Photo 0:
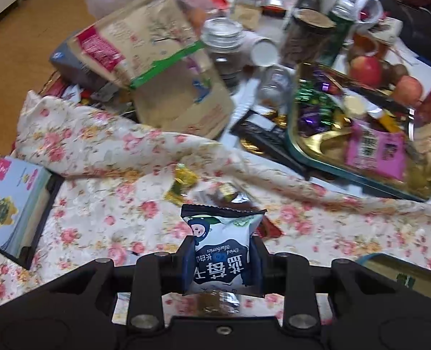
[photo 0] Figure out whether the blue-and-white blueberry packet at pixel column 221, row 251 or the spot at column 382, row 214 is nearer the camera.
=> blue-and-white blueberry packet at pixel column 221, row 251
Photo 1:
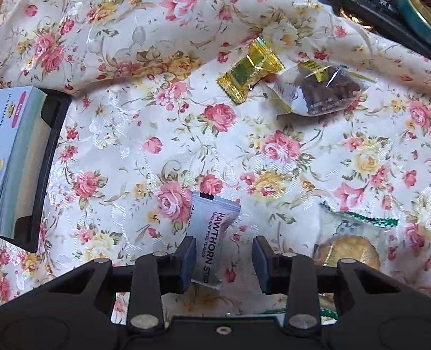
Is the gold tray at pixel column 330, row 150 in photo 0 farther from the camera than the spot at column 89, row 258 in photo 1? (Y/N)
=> Y
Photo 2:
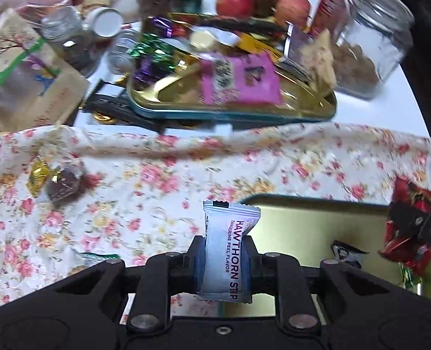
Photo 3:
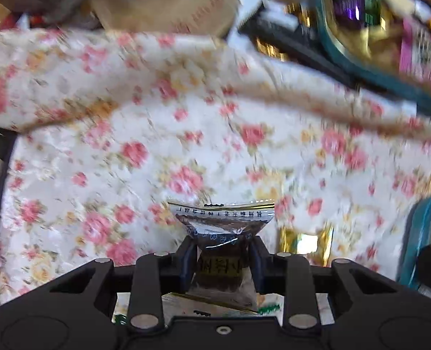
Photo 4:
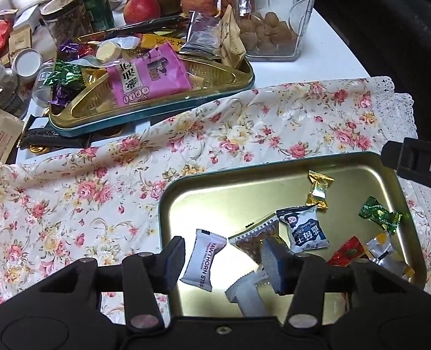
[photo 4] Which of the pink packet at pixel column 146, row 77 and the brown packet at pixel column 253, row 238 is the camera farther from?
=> pink packet
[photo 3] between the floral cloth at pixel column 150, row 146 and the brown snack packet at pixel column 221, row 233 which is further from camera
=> floral cloth
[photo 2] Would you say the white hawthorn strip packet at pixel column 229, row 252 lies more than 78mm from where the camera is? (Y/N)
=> Y
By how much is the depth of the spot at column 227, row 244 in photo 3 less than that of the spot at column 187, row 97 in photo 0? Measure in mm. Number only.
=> 218
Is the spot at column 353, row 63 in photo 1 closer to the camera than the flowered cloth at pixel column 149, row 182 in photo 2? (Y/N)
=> Y
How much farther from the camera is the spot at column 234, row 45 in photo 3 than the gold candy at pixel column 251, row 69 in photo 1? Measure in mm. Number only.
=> 58
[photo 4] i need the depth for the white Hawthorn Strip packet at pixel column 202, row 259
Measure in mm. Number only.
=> 277
